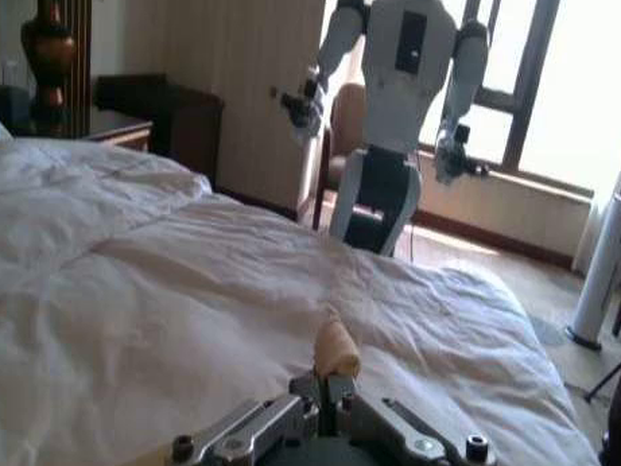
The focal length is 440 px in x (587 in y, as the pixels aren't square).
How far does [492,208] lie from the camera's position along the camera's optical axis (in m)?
4.053

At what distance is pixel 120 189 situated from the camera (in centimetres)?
116.7

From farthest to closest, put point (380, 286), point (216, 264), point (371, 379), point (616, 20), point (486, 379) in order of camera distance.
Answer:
point (616, 20)
point (380, 286)
point (216, 264)
point (486, 379)
point (371, 379)

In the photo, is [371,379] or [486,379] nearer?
[371,379]

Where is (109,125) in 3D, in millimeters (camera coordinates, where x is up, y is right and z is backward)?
(366, -917, -1963)

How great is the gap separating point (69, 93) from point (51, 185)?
1.467m

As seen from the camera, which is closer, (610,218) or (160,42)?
(610,218)

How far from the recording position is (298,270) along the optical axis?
1126 mm

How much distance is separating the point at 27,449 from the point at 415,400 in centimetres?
56.6

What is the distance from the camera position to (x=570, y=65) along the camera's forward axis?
390.8 cm

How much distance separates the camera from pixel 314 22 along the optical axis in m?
3.088

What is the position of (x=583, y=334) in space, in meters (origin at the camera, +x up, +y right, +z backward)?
(-0.489, 1.744, -2.849)

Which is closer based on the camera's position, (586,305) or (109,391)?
(109,391)

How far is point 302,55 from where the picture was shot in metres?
3.126

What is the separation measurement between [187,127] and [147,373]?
2.193m

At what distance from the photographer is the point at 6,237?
2.631ft

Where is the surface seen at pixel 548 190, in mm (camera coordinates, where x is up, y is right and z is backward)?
(279, 2108, -3961)

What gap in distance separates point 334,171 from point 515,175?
197.1cm

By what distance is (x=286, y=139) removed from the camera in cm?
321.6

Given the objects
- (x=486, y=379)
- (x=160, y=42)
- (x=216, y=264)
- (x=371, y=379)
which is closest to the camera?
(x=371, y=379)

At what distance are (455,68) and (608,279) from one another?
78.48 inches

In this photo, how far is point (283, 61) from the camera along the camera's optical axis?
3.141 metres

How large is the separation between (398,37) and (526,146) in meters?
3.165
